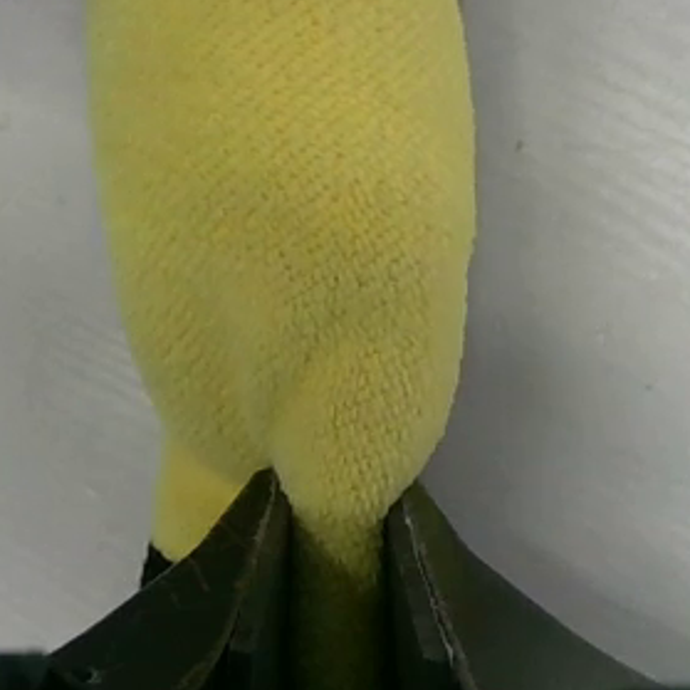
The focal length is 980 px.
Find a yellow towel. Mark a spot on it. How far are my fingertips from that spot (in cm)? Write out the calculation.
Where the fingertips would meet: pixel (339, 498), depth ≈ 14.9 cm
Yellow towel: pixel (283, 105), depth ≈ 12.1 cm
Ahead = object depth - fingertip depth = 12.1 - 14.9 = -2.8 cm
Right of the fingertips ≈ -0.7 cm
Down from the fingertips ≈ -5.2 cm
Straight-line distance = √(ahead² + right² + down²) = √((-2.8)² + (-0.7)² + (-5.2)²) = 5.9 cm
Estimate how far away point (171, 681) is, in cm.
7.3
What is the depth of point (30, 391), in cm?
18.9
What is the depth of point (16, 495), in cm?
19.1
